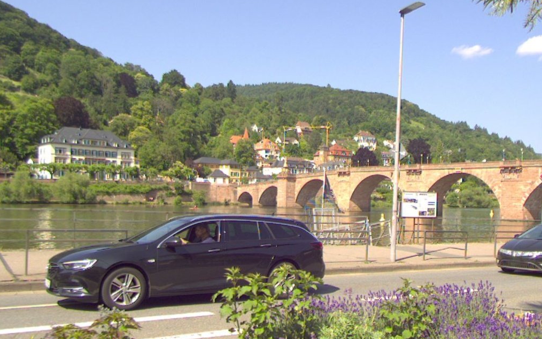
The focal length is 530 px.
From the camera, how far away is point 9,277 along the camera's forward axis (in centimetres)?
991

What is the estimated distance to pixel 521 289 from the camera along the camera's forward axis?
10.2 metres

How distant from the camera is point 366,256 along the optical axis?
15.3 meters

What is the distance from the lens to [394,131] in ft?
51.3

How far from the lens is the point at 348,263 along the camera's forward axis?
13725 mm

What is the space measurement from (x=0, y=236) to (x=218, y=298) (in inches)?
308

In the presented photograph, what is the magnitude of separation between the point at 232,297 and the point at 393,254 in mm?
8365

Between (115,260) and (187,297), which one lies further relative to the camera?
(187,297)

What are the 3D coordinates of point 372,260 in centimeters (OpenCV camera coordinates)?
(289, 247, 1473)

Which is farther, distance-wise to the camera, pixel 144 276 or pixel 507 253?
pixel 507 253

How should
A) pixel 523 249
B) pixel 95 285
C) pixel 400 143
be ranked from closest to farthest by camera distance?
pixel 95 285, pixel 523 249, pixel 400 143

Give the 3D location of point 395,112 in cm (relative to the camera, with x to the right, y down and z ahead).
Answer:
(368, -162, 1565)

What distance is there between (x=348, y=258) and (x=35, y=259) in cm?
796

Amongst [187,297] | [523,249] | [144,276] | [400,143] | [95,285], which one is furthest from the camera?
[400,143]

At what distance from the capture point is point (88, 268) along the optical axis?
7.74m

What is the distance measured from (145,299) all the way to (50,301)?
56.7 inches

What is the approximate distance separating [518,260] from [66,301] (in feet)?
37.6

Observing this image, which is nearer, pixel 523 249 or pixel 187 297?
pixel 187 297

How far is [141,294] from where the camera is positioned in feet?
29.3

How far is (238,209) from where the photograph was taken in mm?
17278

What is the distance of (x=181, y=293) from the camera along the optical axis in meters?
9.13

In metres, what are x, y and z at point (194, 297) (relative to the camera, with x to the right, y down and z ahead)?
(-1.31, 2.10, 8.93)

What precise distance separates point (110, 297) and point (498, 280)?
338 inches
